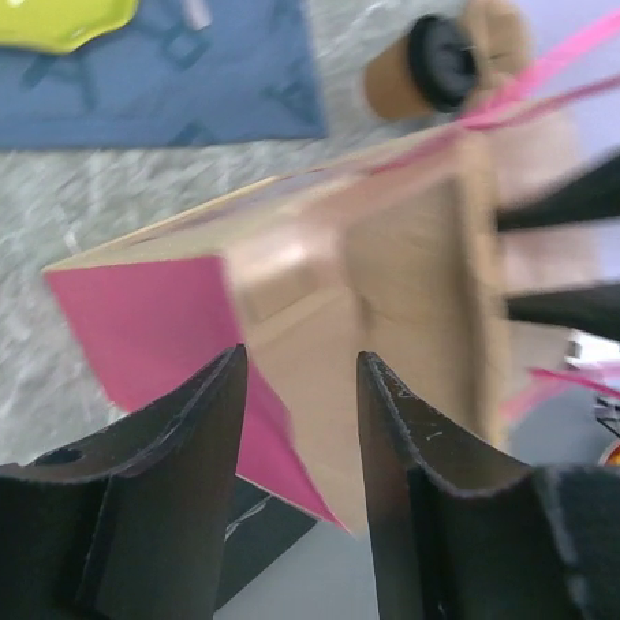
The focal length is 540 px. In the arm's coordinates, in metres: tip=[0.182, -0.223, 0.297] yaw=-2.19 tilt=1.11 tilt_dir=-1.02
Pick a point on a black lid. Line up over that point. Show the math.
Black lid: at (443, 67)
Spot straight below the gripper: (61, 346)
Offset right in the picture: about 0.277 m
Offset up in the picture: about 0.254 m
Picture right, in the arm's axes = (cos(yaw), sin(yaw)) = (cos(-2.19), sin(-2.19)) = (-0.580, -0.814)
Picture up, in the arm's axes = (-sin(yaw), cos(yaw)) = (0.814, -0.580)
Move = offset right * picture right + offset up * picture up = 0.277 * (-0.580, -0.814) + 0.254 * (0.814, -0.580) = (0.046, -0.373) m
Target = tip + move = (0.182, -0.223) + (0.046, -0.373) = (0.228, -0.596) m
Distance to move = sqrt(0.046^2 + (-0.373)^2) = 0.376 m
Already lined up (within 0.02 m)? 0.376 >= 0.02, so no
